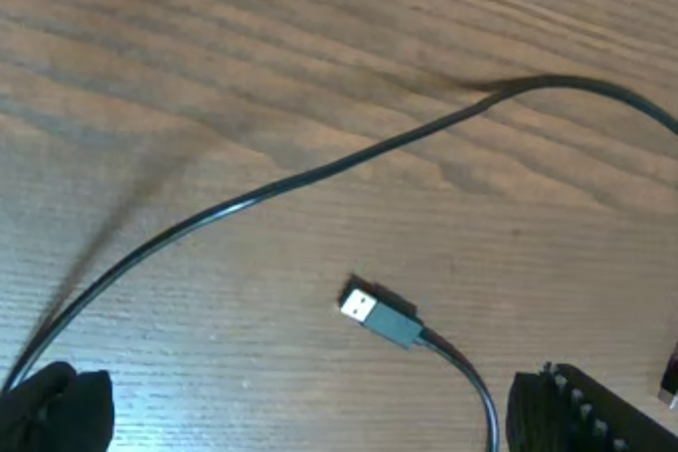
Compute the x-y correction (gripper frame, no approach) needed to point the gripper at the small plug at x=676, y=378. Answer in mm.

Right by 205 mm and down by 193 mm.

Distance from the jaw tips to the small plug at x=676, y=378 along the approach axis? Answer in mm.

206 mm.

